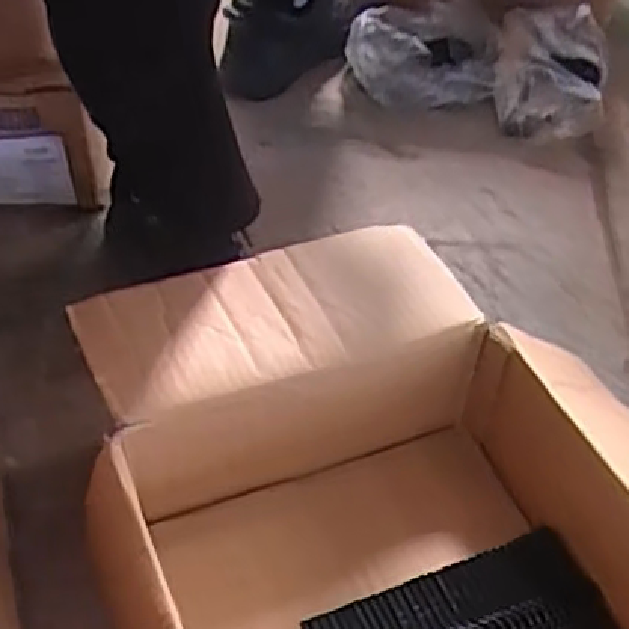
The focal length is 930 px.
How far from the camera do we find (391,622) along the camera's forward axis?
0.664 meters

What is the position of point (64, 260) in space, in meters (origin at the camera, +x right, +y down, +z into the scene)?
(-0.247, -0.050, 0.969)

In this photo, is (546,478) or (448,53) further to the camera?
(448,53)

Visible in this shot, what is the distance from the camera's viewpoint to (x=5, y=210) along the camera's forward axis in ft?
3.232

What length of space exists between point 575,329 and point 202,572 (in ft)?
1.509

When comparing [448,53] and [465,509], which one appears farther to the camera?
[448,53]

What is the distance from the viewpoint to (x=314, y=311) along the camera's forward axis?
2.359 feet

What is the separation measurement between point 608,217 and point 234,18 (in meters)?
0.473

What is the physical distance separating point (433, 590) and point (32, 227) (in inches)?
22.15

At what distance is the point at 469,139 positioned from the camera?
1141mm

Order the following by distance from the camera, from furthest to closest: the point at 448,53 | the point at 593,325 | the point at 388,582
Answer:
the point at 448,53 → the point at 593,325 → the point at 388,582

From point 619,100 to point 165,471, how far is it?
32.05 inches

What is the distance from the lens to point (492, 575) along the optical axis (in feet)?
2.259

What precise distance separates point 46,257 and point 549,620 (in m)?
0.610

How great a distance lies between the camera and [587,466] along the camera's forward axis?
2.289 feet

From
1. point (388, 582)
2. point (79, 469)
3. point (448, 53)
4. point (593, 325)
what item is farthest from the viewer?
point (448, 53)

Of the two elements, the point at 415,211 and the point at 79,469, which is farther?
the point at 415,211

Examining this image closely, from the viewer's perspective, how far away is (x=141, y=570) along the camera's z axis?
1.897 feet

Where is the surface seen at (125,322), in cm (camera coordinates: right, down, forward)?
(-13.9, 0.8, 71.7)

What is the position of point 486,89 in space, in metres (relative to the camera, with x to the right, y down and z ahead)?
(0.213, -0.272, 1.180)

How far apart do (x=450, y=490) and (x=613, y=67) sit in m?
0.718

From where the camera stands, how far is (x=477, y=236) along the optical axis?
40.05 inches

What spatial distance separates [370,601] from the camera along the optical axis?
0.678m
